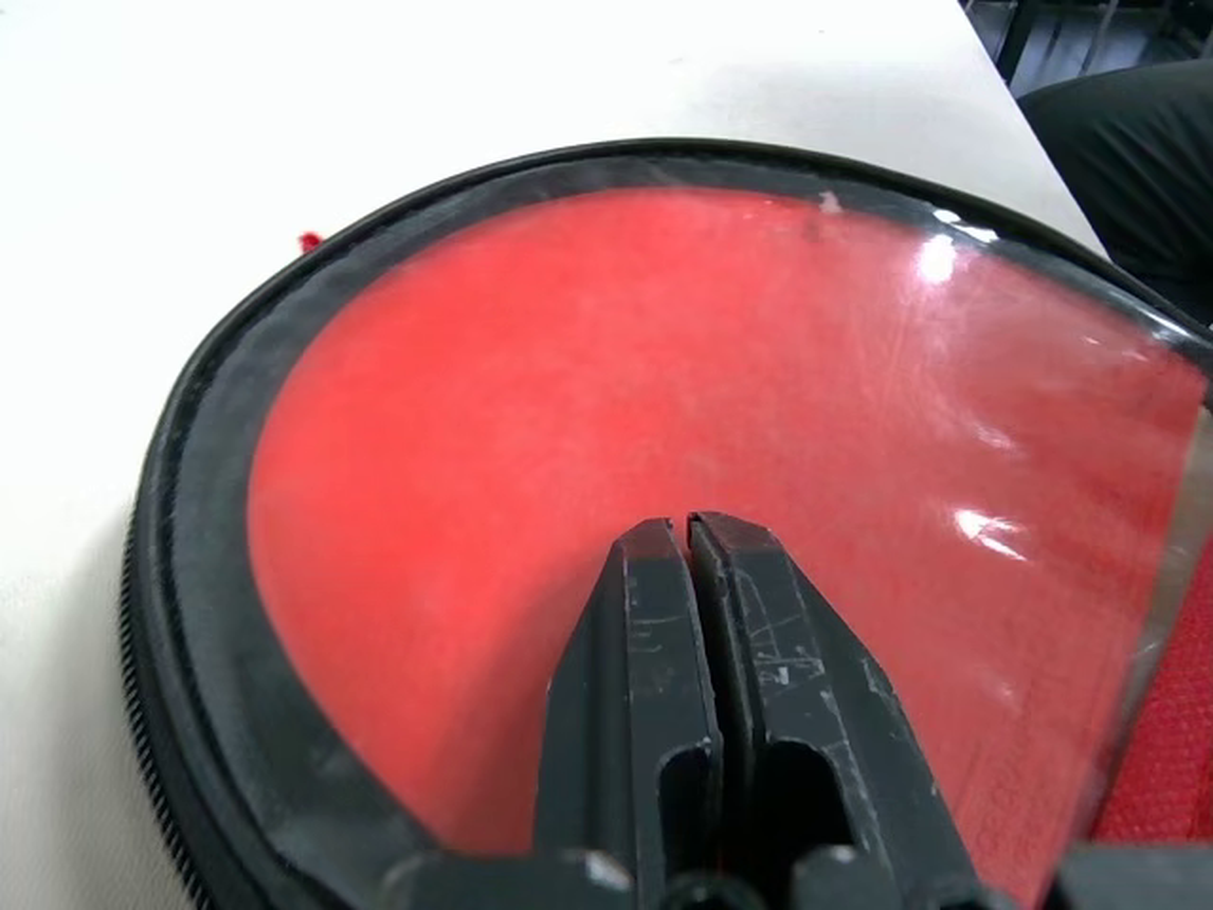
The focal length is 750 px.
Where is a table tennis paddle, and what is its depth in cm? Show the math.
Position in the image: (624, 438)
Opposite edges: (253, 487), (1153, 574)
Span in pixels = √((1153 - 253)² + (574 - 487)²) = 904 px
Physical span ≈ 13.7 cm
Distance from the camera = focal length × physical span / span in pixels = 750 × 13.7 / 904 = 11.4 cm
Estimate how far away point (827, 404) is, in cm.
13.4
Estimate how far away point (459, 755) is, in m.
0.087
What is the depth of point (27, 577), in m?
0.120
